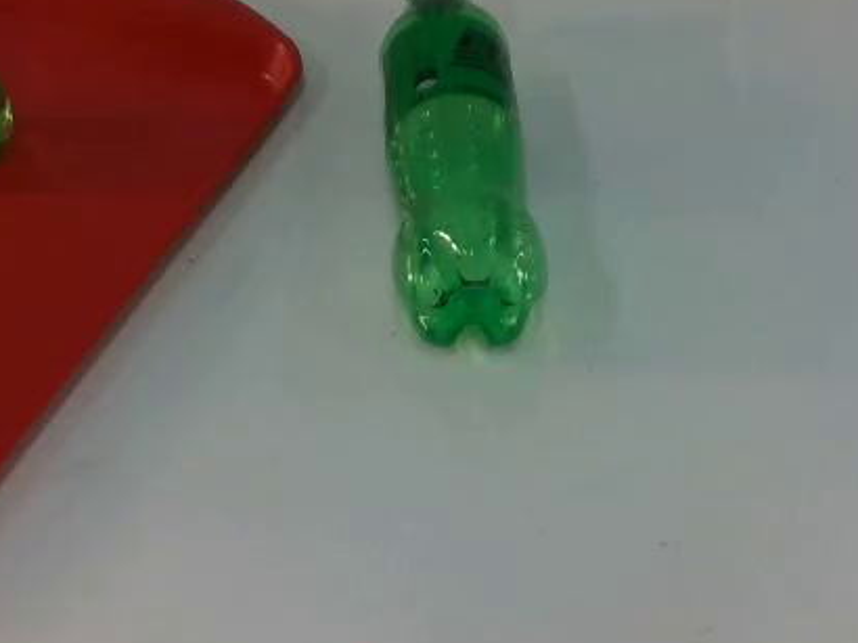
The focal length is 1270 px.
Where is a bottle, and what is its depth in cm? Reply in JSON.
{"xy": [471, 269], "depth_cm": 47.8}
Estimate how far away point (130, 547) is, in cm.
45.8
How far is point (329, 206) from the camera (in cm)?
57.4
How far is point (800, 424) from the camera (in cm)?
48.0
